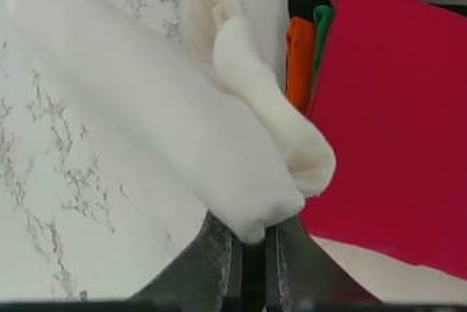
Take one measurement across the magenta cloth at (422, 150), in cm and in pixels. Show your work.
Physical size ≈ 21.6 cm
Edges: (395, 257), (458, 15)
Size in pixels = √((458 − 395)² + (257 − 15)²) = 250 px
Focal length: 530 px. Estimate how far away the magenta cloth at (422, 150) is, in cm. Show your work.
Depth = focal length × physical size / size in pixels = 530 × 21.6 / 250 = 45.8 cm
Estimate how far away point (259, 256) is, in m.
0.099
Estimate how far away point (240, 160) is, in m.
0.126
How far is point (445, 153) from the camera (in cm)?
45.3
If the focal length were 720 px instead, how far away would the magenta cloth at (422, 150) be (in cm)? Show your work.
Depth = focal length × physical size / size in pixels = 720 × 21.6 / 250 = 62.2 cm
